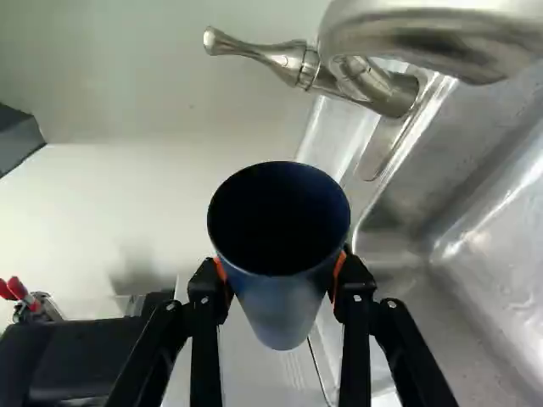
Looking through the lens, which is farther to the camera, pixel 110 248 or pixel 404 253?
pixel 110 248

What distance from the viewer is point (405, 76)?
0.25 meters

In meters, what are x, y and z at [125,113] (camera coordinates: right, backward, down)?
(-0.244, -0.318, -0.158)

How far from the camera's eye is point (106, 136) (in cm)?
33.4

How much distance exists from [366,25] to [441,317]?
1.386 ft

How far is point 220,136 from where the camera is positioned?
1.230 ft

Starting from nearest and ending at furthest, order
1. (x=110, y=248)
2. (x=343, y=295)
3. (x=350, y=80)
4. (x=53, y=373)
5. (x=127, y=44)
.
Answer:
(x=343, y=295) < (x=350, y=80) < (x=127, y=44) < (x=53, y=373) < (x=110, y=248)

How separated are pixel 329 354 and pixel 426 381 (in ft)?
1.40

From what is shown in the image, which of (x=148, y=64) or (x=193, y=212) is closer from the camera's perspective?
(x=148, y=64)

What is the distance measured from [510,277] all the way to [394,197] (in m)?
0.23

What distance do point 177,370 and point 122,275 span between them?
330mm

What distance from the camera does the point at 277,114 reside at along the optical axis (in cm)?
37.1

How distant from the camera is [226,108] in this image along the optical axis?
0.35 meters

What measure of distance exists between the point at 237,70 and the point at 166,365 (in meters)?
0.37

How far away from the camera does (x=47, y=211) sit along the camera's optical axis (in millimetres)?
390

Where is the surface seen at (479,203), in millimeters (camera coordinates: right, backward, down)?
(355, -353, -17)

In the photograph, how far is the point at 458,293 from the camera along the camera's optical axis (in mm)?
371

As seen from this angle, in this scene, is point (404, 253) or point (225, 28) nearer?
point (225, 28)

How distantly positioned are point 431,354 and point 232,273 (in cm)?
10.1

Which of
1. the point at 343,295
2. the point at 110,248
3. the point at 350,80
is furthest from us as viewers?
the point at 110,248

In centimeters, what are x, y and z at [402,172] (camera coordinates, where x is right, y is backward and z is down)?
(19.2, -31.5, -6.2)

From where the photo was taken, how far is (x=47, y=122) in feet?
0.99

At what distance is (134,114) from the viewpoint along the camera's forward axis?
322 mm
